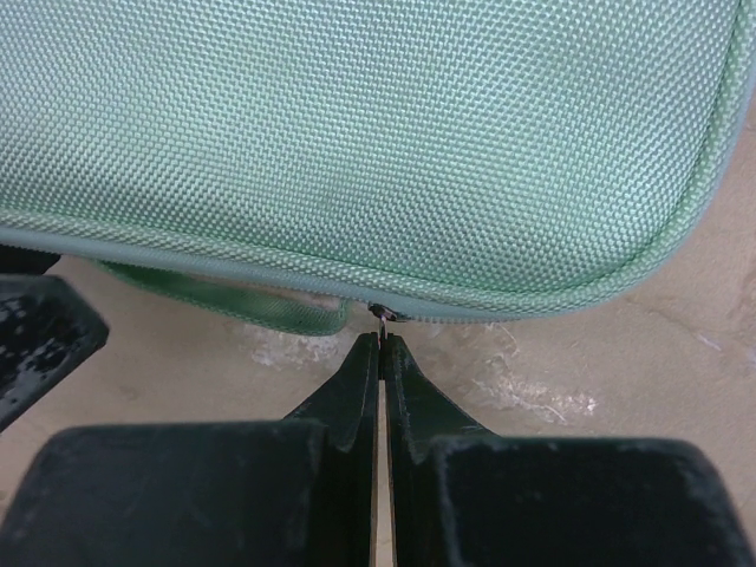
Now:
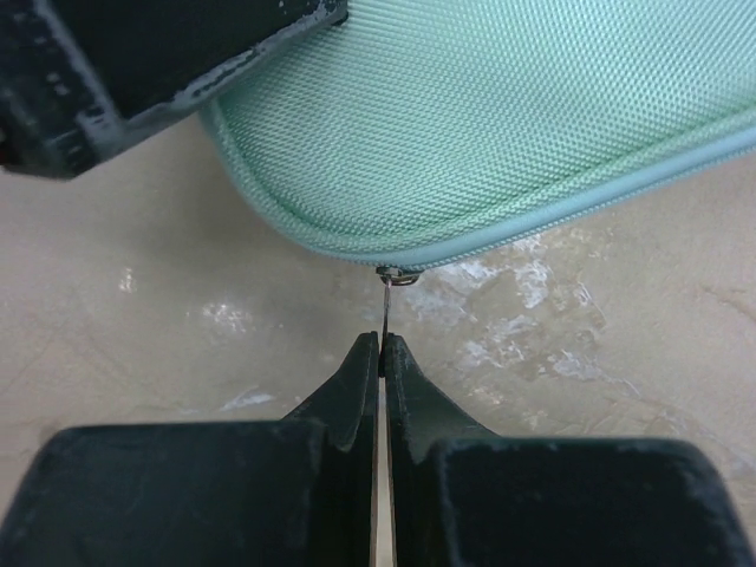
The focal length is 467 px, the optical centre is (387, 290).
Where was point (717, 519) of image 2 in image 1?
on the gripper
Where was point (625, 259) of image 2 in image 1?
hidden
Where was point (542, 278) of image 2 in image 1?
hidden
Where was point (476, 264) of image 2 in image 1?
hidden
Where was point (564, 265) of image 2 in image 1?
hidden
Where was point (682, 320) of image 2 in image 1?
[604, 336]
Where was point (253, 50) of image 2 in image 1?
moved
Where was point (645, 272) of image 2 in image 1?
hidden
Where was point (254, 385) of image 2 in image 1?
hidden
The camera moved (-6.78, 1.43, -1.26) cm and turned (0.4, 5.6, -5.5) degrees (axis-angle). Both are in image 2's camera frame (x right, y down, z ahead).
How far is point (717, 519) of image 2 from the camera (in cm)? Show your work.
Same point in image 1: it moves with the camera, so can't triangulate
Estimated depth ≈ 3.0 cm
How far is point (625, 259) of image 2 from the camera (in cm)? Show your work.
Same point in image 1: hidden, so can't triangulate
Estimated depth ≈ 21.0 cm
